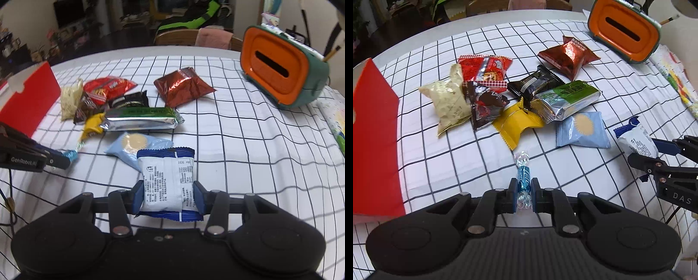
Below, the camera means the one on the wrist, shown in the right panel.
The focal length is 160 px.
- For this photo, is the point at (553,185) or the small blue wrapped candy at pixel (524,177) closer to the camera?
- the small blue wrapped candy at pixel (524,177)
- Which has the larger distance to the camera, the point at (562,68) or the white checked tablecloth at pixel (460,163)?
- the point at (562,68)
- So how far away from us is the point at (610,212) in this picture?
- ~6.8 cm
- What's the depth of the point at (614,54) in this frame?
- ~32.7 cm
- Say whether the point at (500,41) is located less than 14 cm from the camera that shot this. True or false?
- false
